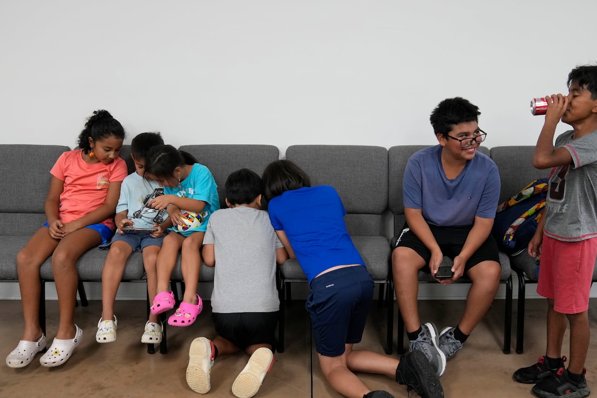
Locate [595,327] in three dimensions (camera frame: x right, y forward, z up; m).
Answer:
(1.56, 2.43, -0.68)

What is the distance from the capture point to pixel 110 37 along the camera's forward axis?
9.13 ft

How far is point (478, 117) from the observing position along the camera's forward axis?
2.77 m

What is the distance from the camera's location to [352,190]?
8.49 ft

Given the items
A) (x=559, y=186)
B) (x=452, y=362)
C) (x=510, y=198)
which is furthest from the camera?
(x=510, y=198)

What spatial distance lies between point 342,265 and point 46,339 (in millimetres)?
1519

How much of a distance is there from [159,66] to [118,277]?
1.25 metres

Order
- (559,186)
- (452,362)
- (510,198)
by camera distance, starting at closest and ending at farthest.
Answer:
(559,186), (452,362), (510,198)

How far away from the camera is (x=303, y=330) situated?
8.15 ft

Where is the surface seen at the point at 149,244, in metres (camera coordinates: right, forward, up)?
(-0.70, 2.32, -0.21)

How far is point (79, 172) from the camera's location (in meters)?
2.57

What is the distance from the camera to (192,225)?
2.35m

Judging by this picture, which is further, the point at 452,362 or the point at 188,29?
the point at 188,29

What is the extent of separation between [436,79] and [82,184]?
202cm

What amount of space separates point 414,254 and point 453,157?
18.6 inches

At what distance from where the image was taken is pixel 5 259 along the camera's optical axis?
2258mm

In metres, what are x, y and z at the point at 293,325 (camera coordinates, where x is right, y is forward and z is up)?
(-0.03, 2.53, -0.67)

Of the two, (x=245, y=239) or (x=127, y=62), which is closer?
(x=245, y=239)

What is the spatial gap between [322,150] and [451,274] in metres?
0.96

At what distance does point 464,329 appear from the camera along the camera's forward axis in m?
2.09

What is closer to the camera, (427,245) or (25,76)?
(427,245)

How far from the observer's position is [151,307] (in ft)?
6.96

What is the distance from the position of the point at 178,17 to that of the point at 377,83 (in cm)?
119
